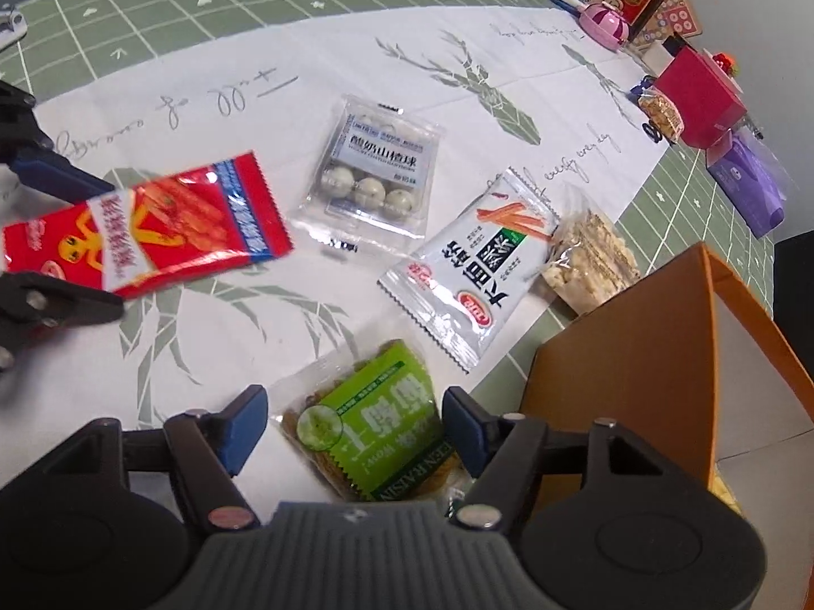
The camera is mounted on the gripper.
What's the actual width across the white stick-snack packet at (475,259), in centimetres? 5.8 centimetres
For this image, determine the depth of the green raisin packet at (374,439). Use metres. 0.154 metres
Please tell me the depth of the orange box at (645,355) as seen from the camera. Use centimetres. 12.8 centimetres
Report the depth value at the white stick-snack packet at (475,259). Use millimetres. 222 millimetres
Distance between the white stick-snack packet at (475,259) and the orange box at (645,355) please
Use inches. 4.4 inches
